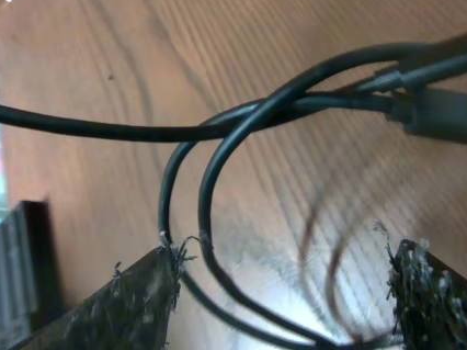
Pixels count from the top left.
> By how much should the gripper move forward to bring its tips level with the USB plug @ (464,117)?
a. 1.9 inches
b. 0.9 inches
b
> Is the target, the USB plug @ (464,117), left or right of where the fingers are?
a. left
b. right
b
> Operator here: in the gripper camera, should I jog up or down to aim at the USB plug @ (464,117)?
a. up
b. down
a
